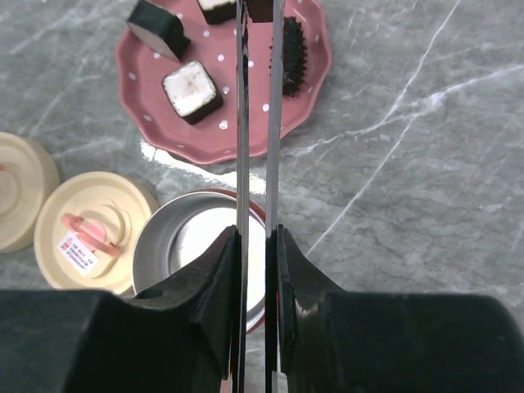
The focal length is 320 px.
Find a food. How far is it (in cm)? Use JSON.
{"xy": [193, 93], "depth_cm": 27.2}
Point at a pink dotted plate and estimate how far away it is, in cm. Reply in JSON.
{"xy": [206, 142], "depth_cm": 29.2}
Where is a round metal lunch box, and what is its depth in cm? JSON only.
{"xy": [184, 227], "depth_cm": 28.3}
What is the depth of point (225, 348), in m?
0.087
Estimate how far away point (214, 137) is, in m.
0.292
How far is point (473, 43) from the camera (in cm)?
28.4
